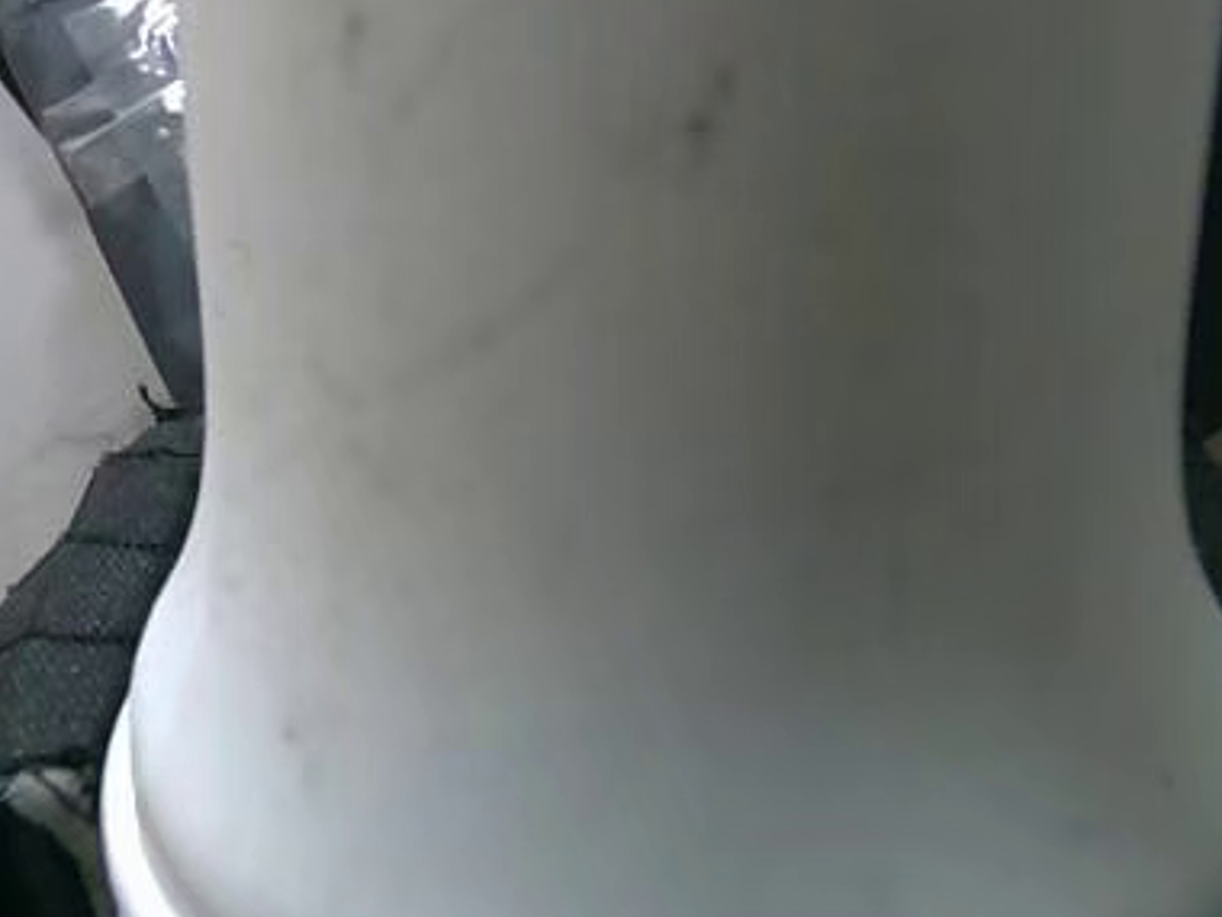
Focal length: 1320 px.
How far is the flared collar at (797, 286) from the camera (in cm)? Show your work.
Actual span ≈ 4.5 cm
Edge pixels: (200, 286), (1188, 286)
Span in the image = 1188 - 200 = 988 px
Depth = focal length · actual span / span in the image = 1320 · 4.5 / 988 = 6.0 cm
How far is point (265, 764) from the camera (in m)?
0.061
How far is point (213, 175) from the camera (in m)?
0.062
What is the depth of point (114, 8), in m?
0.371
